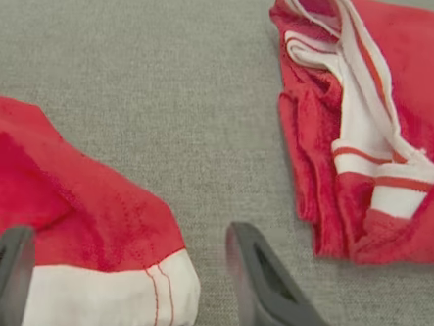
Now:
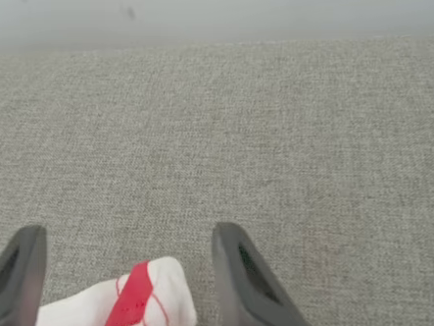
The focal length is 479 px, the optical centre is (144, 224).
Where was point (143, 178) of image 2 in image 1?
out of view
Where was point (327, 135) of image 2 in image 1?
out of view
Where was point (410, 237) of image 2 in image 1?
out of view
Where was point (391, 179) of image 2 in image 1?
out of view
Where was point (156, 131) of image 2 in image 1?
out of view
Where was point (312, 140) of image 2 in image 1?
out of view
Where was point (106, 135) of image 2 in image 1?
out of view
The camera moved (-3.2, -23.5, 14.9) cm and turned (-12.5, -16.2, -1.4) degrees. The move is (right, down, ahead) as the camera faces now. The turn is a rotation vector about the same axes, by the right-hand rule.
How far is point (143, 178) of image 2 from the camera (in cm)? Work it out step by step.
In image 1: out of view, so can't triangulate
Depth by eye: about 18.4 cm
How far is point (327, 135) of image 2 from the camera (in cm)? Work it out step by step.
In image 1: out of view, so can't triangulate
Depth by eye: about 17.6 cm
